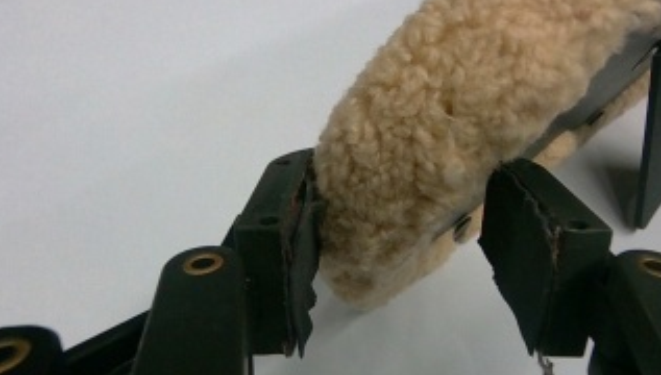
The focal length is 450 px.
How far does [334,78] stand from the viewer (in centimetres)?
23.8

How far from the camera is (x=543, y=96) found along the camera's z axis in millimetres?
83

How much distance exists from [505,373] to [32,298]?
163mm

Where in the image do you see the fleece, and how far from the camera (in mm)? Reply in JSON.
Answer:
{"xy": [503, 61], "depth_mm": 84}

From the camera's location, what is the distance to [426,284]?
165 mm

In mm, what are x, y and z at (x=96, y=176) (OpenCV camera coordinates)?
(-99, -5, 199)

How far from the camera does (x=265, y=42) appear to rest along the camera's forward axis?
25.7 cm

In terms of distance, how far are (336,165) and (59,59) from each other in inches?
8.96

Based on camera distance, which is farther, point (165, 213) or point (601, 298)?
point (165, 213)

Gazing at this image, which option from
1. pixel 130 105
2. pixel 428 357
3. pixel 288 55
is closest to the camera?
pixel 428 357

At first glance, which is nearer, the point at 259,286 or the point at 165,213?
the point at 259,286

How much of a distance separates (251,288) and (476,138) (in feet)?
0.150

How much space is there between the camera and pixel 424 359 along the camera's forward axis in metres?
0.149

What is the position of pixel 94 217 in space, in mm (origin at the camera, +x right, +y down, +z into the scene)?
(-93, 12, 186)

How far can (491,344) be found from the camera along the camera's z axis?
5.93 inches

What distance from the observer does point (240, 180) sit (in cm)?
19.7

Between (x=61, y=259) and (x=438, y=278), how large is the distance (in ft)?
0.459

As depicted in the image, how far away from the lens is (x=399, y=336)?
0.154 metres
